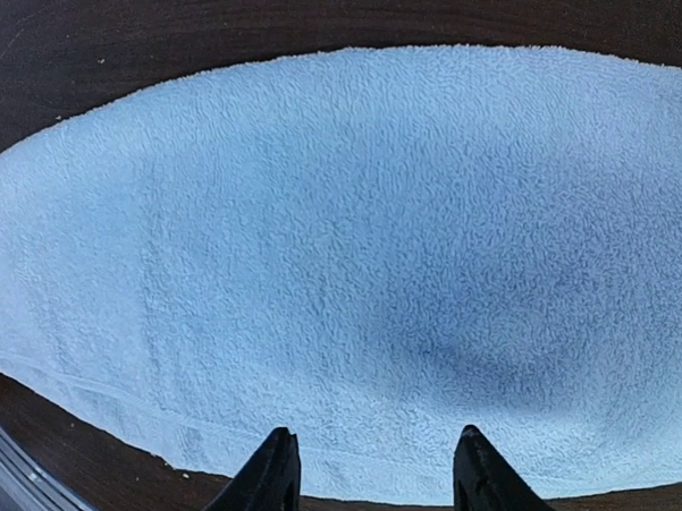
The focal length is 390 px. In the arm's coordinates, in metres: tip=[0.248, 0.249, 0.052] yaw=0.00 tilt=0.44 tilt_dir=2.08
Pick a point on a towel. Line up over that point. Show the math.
Towel: pixel (371, 253)
Spot straight below the gripper: (400, 388)
Error right in the image ≈ -0.009 m
Error up in the image ≈ 0.049 m
Image right, in the arm's axes = (cos(yaw), sin(yaw)) = (cos(0.00), sin(0.00)) = (1.000, 0.000)
Image up, in the arm's axes = (-sin(yaw), cos(yaw)) = (0.000, 1.000)
Move = error right × image right + error up × image up = -0.009 × (1.000, 0.000) + 0.049 × (0.000, 1.000) = (-0.009, 0.049) m
New position = tip + move = (0.248, 0.249) + (-0.009, 0.049) = (0.239, 0.298) m
Distance to move = √((-0.009)² + 0.049²) = 0.050 m
Already lined up (within 0.02 m)? 0.050 ≥ 0.02, so no
